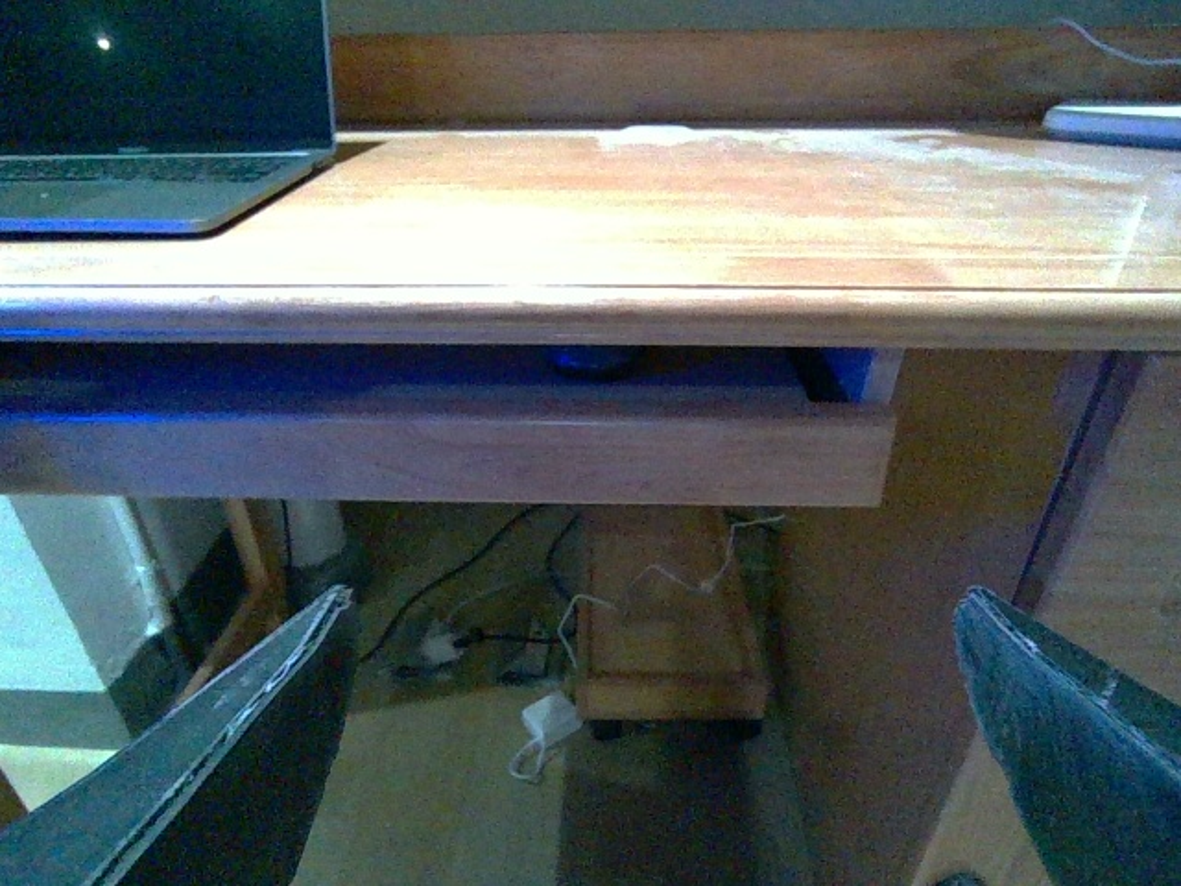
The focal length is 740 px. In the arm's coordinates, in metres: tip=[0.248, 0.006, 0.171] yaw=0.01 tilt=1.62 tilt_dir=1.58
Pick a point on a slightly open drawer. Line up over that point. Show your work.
Slightly open drawer: at (443, 458)
Where the gripper would land: (647, 781)
Error right in the image ≈ -0.083 m
Error up in the image ≈ 0.235 m
Image right, in the arm's axes = (cos(yaw), sin(yaw)) = (cos(0.01), sin(0.01)) = (1.000, 0.010)
Image up, in the arm's axes = (-sin(yaw), cos(yaw)) = (-0.010, 1.000)
Move = error right × image right + error up × image up = -0.083 × (1.000, 0.010) + 0.235 × (-0.010, 1.000) = (-0.085, 0.234) m
New position = tip + move = (0.248, 0.006) + (-0.085, 0.234) = (0.163, 0.240) m
Distance to move = √((-0.085)² + 0.234²) = 0.249 m
Lined up already (within 0.02 m)? 0.249 ≥ 0.02, so no
